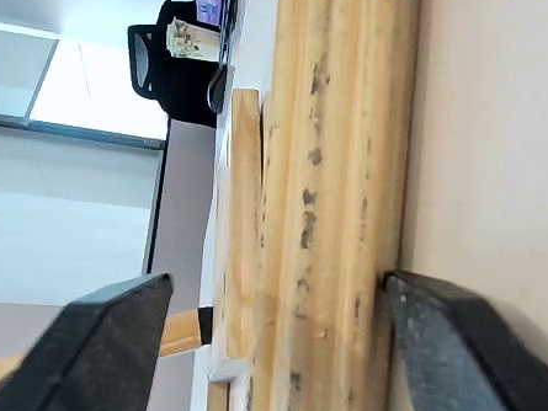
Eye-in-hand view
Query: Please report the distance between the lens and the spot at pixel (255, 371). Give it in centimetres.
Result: Around 11.5 centimetres.
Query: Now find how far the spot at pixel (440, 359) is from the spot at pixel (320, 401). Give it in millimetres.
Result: Around 42 millimetres.
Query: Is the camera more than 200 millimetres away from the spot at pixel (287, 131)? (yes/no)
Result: No.
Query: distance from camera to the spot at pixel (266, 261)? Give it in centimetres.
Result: Around 12.2 centimetres.
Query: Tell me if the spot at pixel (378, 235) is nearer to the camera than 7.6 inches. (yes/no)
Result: Yes.
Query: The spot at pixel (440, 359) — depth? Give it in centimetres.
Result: Around 6.6 centimetres.
